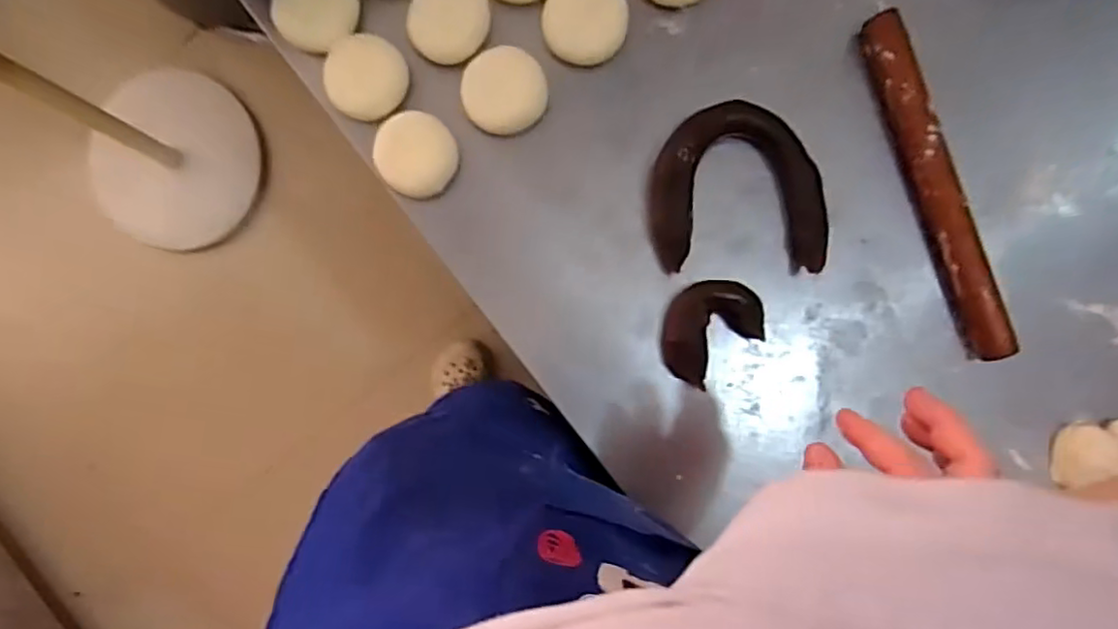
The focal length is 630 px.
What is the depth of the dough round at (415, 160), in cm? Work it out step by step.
Opposite edges: (415, 110), (415, 200)
Actual size ≈ 7.2 cm
Size in pixels = 200 - 110 = 90 px
Distance = focal length * actual size / size in pixels = 630 * 7.2 / 90 = 50.4 cm
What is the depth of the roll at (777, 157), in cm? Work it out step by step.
Opposite edges: (646, 198), (825, 198)
Actual size ≈ 13.9 cm
Size in pixels = 825 - 646 = 179 px
Distance = focal length * actual size / size in pixels = 630 * 13.9 / 179 = 48.9 cm
